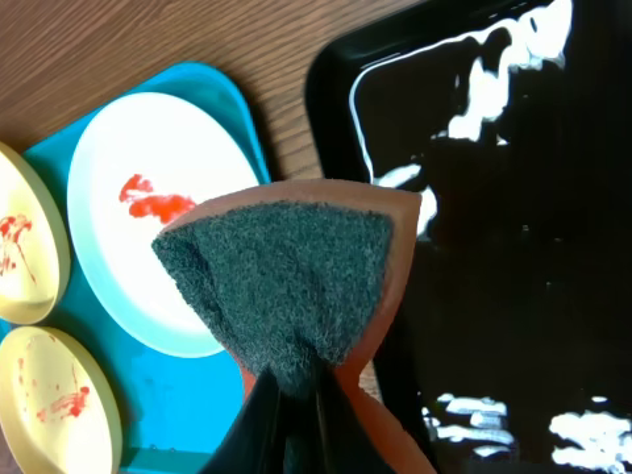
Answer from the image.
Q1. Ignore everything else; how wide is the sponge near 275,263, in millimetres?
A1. 40 millimetres

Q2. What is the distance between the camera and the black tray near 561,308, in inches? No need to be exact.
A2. 8 inches

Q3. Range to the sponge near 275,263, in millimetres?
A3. 89 millimetres

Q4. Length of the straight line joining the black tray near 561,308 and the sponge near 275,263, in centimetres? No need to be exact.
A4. 18 centimetres

